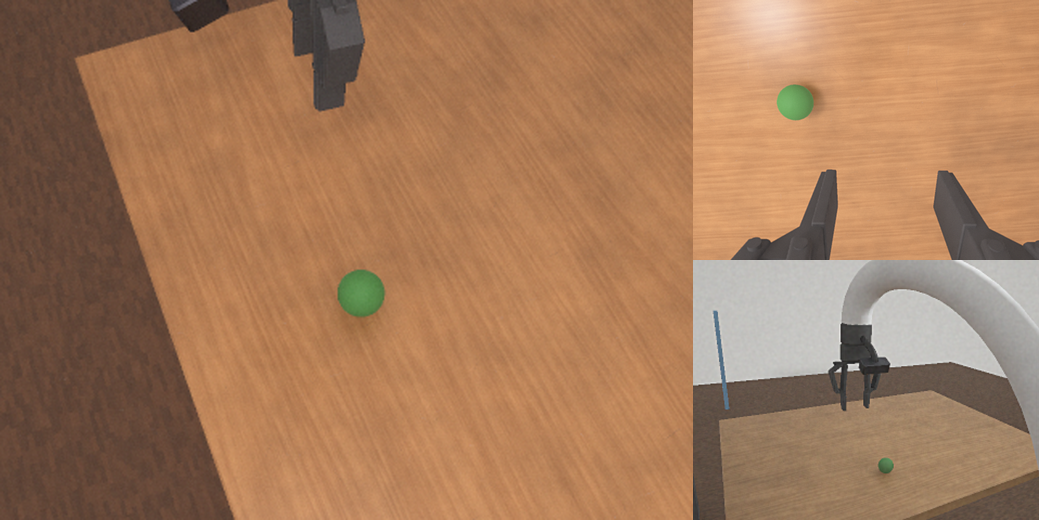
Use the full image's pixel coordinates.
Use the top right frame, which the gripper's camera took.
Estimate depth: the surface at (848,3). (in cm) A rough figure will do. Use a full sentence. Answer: The camera sees the surface at (848,3) at a depth of 28 centimetres.
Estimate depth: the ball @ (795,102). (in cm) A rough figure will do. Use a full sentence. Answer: The camera sees the ball @ (795,102) at a depth of 28 centimetres.
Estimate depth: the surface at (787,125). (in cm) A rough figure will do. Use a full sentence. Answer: The camera sees the surface at (787,125) at a depth of 34 centimetres.
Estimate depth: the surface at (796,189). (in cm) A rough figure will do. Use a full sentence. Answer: The camera sees the surface at (796,189) at a depth of 37 centimetres.
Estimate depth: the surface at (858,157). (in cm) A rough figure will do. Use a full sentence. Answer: The camera sees the surface at (858,157) at a depth of 35 centimetres.
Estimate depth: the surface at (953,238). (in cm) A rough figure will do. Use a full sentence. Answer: The camera sees the surface at (953,238) at a depth of 10 centimetres.
